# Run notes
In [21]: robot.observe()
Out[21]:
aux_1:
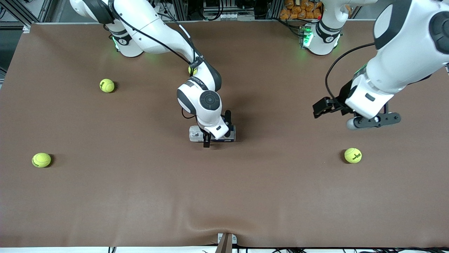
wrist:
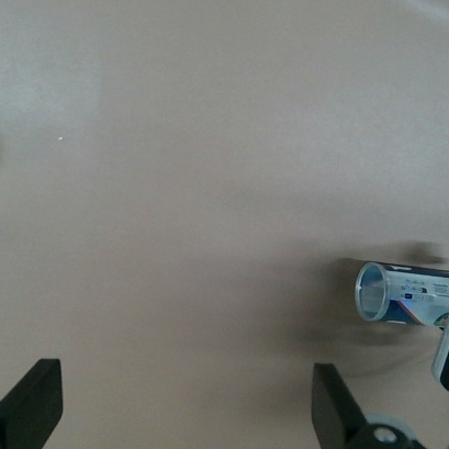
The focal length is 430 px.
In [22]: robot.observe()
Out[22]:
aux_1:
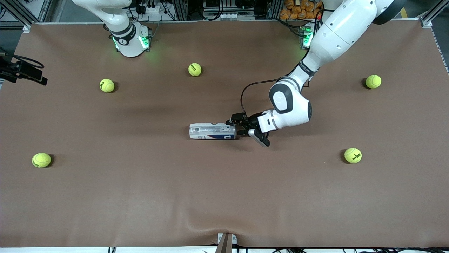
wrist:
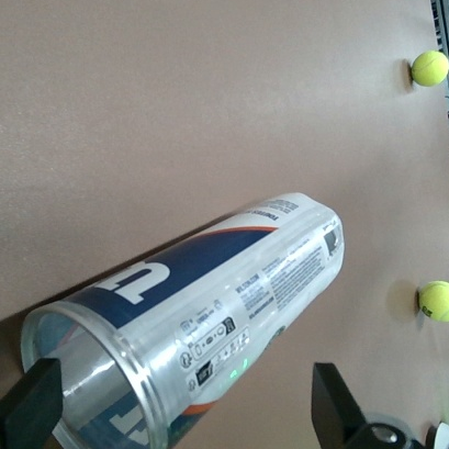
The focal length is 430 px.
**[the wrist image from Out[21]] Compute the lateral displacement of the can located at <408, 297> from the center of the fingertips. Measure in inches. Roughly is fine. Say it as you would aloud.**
right: nine inches

